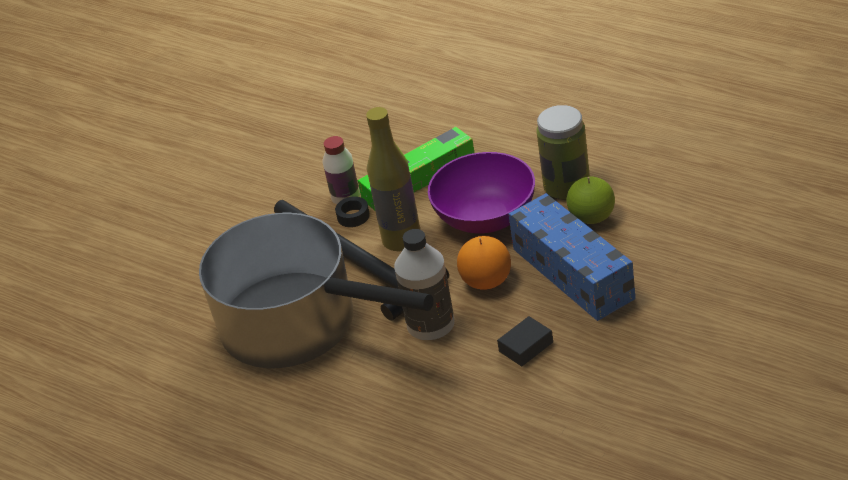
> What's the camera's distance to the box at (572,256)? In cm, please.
approx. 228 centimeters
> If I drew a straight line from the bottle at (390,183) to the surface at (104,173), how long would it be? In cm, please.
approx. 58 centimeters
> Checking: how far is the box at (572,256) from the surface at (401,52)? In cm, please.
approx. 70 centimeters
